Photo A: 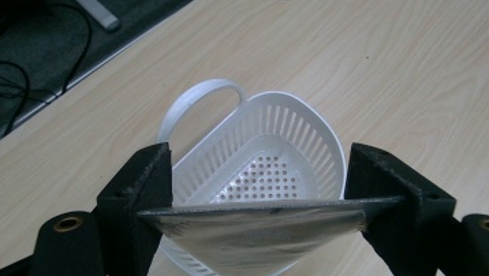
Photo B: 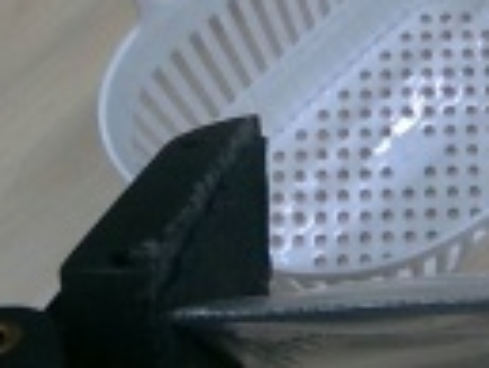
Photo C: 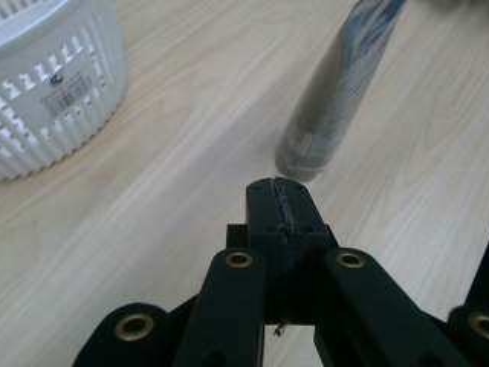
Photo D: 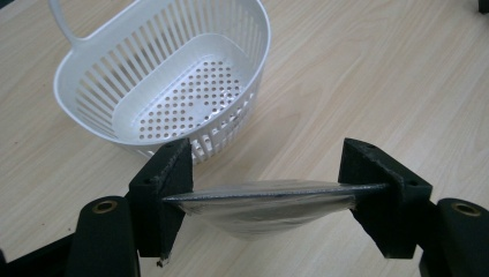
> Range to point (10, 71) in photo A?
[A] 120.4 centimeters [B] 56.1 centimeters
A
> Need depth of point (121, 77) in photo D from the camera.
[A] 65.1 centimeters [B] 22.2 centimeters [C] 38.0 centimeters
B
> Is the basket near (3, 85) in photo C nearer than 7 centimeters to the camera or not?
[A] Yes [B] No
B
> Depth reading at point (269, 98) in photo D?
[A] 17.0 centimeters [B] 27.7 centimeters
B
